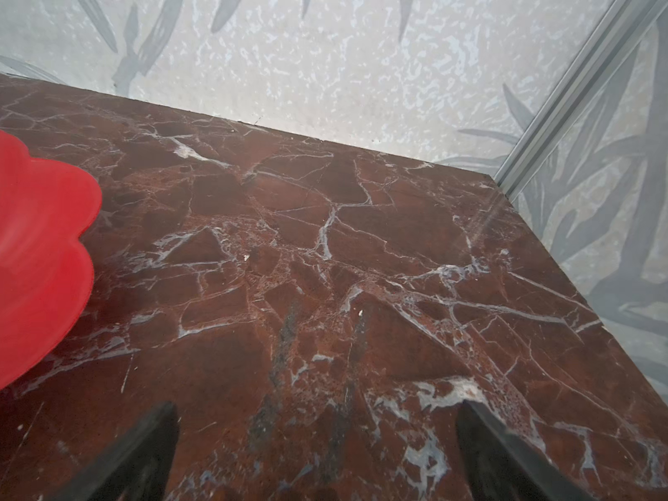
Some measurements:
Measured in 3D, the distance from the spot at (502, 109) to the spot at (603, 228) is 197 mm.
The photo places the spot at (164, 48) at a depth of 358 mm.
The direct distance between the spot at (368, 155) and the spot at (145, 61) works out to 327 mm.
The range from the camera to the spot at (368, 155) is 414 mm.
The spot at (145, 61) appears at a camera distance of 366 mm.
